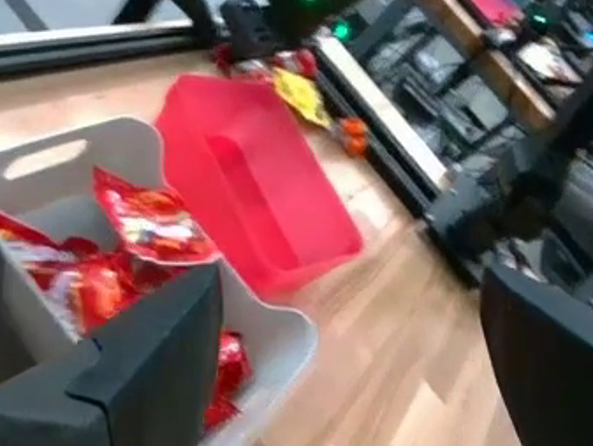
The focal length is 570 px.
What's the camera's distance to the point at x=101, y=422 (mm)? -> 57 mm
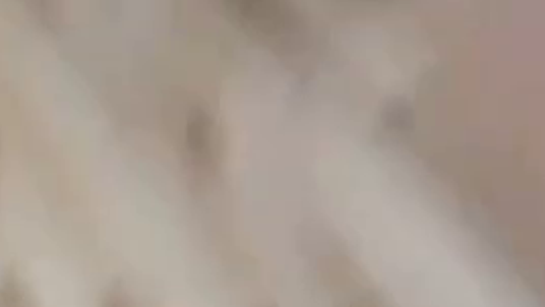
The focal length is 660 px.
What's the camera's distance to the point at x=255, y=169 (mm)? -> 369 mm
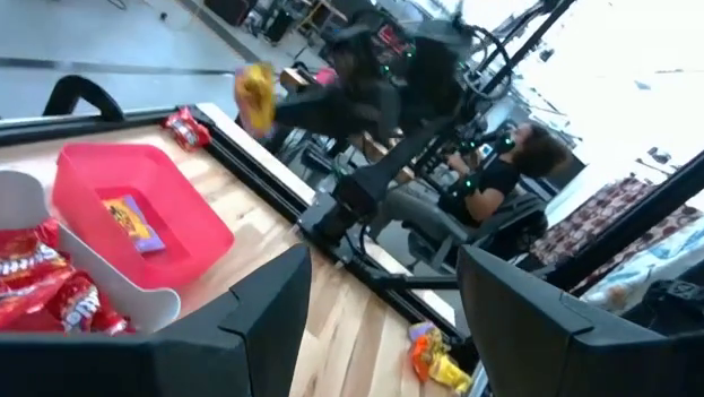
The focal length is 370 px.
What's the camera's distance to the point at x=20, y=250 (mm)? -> 316 mm
